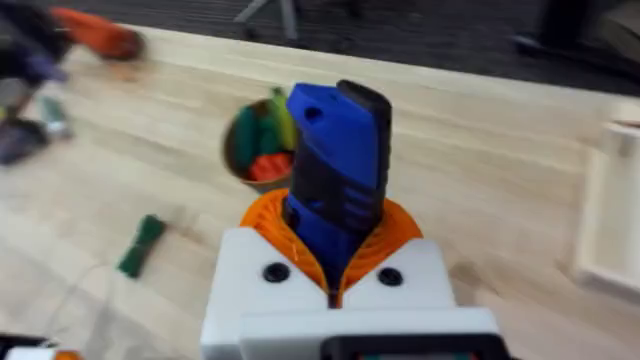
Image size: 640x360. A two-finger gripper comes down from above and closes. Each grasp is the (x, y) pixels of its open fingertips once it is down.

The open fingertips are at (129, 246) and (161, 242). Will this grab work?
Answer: Yes

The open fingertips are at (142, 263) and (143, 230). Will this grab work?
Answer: No

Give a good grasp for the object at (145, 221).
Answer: [[132, 238], [155, 253]]

